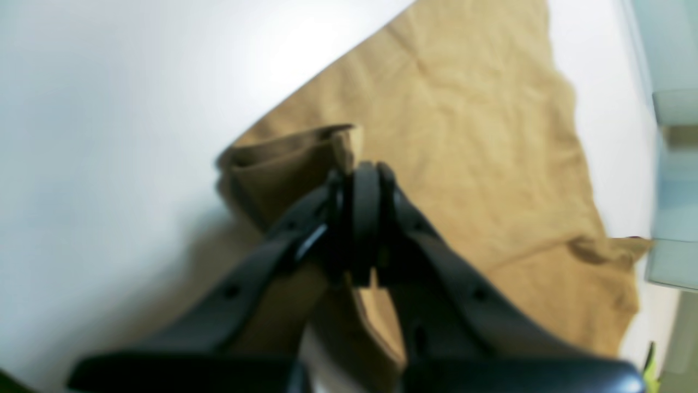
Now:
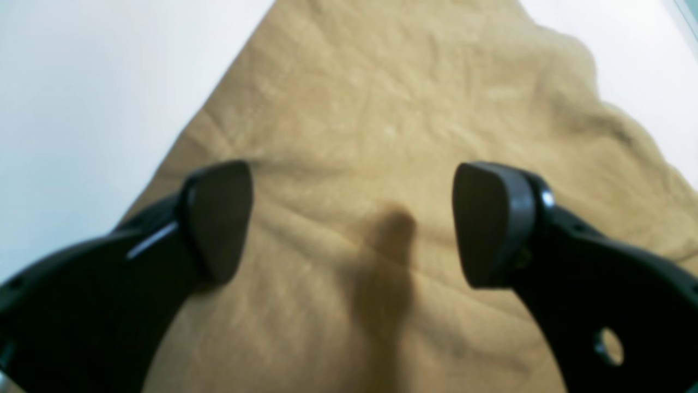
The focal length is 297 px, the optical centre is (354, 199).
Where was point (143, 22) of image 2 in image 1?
out of view
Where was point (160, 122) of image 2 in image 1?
out of view
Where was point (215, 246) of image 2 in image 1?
on the gripper
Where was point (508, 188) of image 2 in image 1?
moved
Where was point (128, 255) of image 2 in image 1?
on the gripper
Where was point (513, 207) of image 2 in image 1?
moved
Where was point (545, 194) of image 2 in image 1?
moved
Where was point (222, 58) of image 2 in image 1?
out of view
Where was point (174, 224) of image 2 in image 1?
on the gripper
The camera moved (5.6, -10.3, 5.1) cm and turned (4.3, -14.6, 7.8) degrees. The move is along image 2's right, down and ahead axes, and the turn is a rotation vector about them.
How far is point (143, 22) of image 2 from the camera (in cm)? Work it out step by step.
Match in image 1: out of view, so can't triangulate
Depth by eye ~ 11.2 cm
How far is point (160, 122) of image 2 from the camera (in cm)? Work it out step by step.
Match in image 1: out of view, so can't triangulate
Depth by eye ~ 11.2 cm
